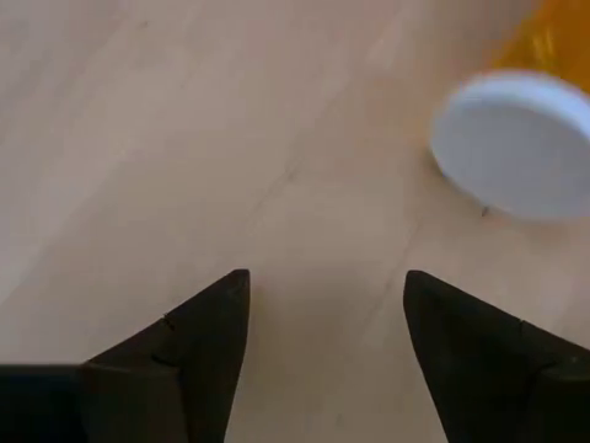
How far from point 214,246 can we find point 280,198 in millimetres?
26

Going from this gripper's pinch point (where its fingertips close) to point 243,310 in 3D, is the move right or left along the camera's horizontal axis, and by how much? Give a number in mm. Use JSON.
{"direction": "left", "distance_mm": 22}

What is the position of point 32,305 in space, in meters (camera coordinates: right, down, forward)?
(-0.080, 0.026, 0.119)

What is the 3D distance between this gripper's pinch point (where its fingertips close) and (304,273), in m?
0.015

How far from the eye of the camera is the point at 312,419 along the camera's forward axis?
0.112m

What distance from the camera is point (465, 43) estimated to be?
144 mm

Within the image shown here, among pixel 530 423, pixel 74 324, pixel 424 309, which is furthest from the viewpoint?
pixel 74 324

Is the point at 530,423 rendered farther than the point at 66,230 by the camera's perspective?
No

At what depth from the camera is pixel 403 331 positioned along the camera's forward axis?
0.389 ft

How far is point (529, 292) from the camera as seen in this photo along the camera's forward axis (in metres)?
0.122

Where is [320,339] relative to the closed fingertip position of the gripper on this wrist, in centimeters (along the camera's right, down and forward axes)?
(-0.1, 1.4, 0.8)

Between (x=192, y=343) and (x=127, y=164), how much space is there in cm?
8.4

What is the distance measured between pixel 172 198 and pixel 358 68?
79 millimetres

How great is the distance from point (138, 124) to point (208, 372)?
9.3cm

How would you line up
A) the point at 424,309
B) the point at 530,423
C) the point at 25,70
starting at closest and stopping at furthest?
1. the point at 530,423
2. the point at 424,309
3. the point at 25,70

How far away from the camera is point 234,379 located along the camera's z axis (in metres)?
0.097

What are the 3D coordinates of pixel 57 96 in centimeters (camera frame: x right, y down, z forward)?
(-8.3, -4.4, 13.7)

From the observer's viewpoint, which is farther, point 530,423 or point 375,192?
point 375,192

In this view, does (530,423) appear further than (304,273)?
No

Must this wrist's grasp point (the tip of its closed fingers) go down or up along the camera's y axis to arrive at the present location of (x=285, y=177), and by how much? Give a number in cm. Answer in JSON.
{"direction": "up", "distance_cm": 3.5}

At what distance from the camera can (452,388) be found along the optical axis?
0.270ft

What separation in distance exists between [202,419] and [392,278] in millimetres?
71

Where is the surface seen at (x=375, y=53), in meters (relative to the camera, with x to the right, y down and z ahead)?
(0.029, -0.060, 0.143)

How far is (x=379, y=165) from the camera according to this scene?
0.132m

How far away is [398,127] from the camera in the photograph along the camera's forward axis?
13.6cm

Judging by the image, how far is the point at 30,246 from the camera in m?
0.123
